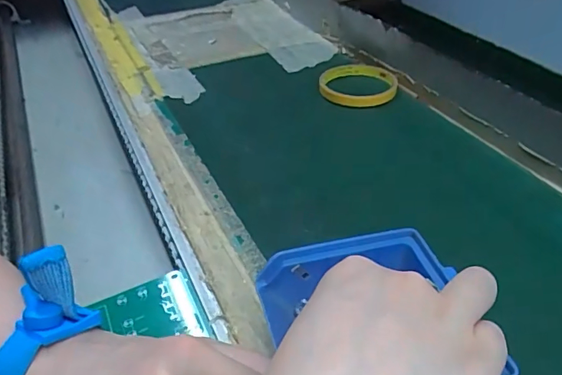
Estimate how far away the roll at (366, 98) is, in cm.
50.6
